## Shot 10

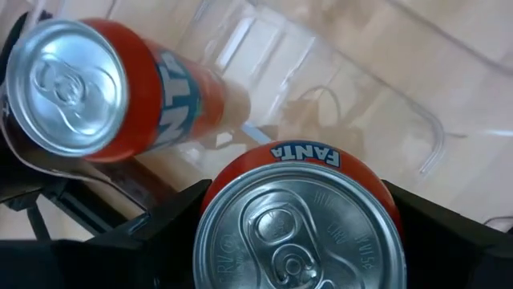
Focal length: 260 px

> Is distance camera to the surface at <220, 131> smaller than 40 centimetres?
Yes
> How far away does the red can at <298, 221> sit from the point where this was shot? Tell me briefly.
Roughly 6.6 centimetres from the viewpoint.
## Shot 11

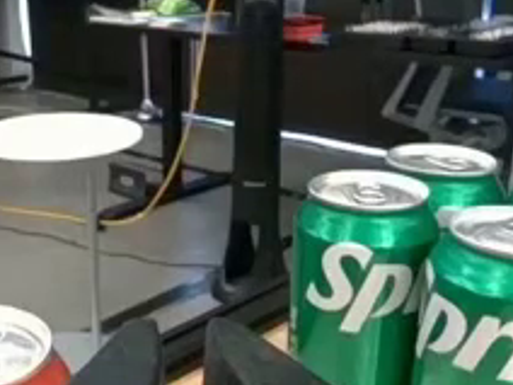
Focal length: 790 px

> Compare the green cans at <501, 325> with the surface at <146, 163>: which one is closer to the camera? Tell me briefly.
Closer: the green cans at <501, 325>
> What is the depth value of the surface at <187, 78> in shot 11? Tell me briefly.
411.5 centimetres.
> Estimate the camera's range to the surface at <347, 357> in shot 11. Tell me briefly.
Roughly 37.7 centimetres.
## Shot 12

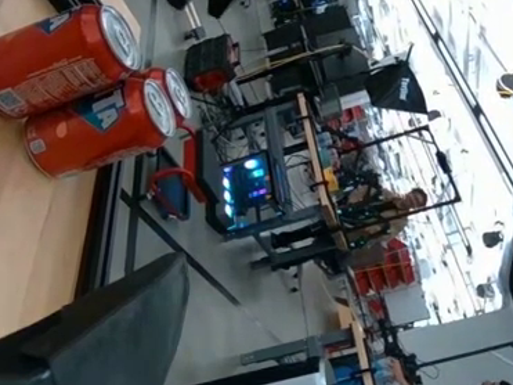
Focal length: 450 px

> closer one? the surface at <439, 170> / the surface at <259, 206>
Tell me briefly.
I'd say the surface at <259, 206>.
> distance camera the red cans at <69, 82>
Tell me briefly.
The red cans at <69, 82> sits about 38.6 centimetres away.
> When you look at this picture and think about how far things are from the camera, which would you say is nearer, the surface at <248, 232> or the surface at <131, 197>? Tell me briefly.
The surface at <131, 197> is closest.
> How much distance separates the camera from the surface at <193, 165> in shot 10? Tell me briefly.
About 24.2 centimetres.
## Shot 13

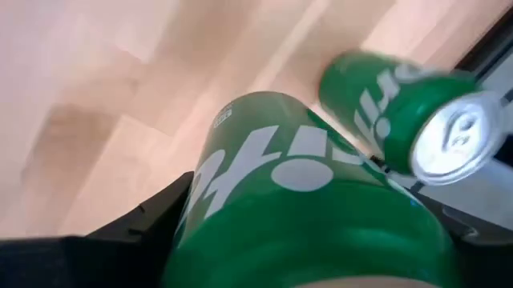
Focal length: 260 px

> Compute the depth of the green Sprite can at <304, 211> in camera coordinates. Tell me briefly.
Close to 5.0 centimetres.
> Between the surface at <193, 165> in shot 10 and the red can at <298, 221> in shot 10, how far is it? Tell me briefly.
Roughly 19.0 centimetres.
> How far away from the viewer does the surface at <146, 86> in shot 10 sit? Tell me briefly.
Approximately 11.3 centimetres.
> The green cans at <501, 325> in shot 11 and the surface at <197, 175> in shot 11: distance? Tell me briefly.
Approximately 340.5 centimetres.
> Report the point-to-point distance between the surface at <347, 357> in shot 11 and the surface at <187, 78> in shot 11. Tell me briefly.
About 381.9 centimetres.
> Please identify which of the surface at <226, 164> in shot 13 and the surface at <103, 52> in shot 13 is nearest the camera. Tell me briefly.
The closer one is the surface at <226, 164> in shot 13.
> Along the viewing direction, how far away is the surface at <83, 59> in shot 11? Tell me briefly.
Looks like 511.2 centimetres.
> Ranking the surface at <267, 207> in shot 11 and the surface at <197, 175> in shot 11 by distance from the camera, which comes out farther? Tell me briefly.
Farther: the surface at <197, 175> in shot 11
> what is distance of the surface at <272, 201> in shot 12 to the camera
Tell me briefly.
I'd say 315.4 centimetres.
